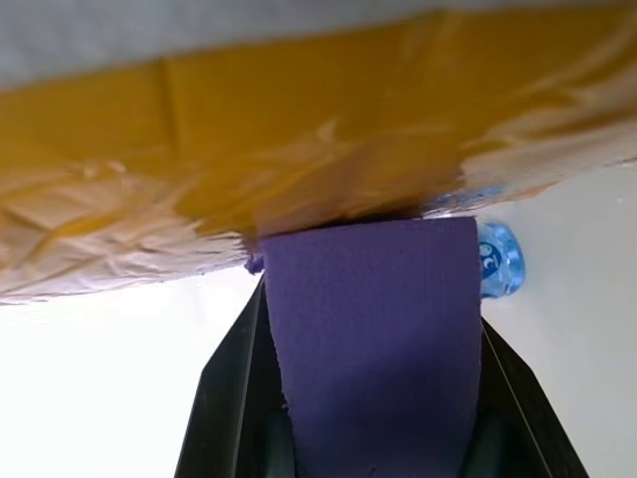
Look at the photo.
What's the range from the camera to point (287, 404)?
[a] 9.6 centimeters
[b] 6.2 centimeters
b
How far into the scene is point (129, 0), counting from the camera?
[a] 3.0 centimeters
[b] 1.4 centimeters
a
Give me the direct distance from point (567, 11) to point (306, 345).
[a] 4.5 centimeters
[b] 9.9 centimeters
a
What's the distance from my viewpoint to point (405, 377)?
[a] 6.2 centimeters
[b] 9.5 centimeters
a
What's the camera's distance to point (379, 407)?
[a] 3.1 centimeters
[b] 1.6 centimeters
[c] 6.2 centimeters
c
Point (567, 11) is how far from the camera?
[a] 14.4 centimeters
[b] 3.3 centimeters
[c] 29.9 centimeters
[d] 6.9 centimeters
b
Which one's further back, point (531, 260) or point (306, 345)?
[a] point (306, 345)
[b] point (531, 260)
b
